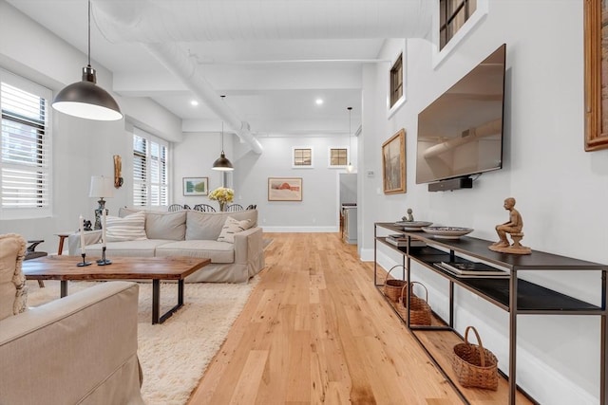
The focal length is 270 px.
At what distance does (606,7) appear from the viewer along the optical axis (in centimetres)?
101

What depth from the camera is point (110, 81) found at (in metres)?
5.01

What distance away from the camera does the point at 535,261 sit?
1119 millimetres

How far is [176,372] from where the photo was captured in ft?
5.30

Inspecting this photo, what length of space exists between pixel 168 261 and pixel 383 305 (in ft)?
6.94

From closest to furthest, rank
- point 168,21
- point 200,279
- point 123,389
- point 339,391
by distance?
point 123,389 < point 339,391 < point 168,21 < point 200,279

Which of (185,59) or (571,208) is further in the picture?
(185,59)

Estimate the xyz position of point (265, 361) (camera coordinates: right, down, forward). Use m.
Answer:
(-0.25, 1.03, 1.75)

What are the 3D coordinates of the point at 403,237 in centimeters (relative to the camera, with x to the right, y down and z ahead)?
(96, 34, 261)

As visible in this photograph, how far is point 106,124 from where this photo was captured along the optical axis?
4969 millimetres

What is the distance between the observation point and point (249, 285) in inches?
129

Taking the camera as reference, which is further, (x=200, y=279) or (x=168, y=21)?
(x=200, y=279)

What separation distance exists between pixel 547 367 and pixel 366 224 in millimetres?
3337

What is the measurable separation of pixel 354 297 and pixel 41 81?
205 inches

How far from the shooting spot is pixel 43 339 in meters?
0.78

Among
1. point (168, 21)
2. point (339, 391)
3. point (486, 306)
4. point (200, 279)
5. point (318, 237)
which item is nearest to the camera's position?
point (339, 391)

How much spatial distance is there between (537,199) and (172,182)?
878 cm

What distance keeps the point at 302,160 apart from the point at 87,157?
18.9 feet

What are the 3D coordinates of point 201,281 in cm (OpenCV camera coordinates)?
(-124, 96, 329)

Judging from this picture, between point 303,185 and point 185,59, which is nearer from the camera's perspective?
point 185,59

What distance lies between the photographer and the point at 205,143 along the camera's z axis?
8.52 metres

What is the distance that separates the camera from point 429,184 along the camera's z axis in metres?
2.51

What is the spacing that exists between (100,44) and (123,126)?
166cm
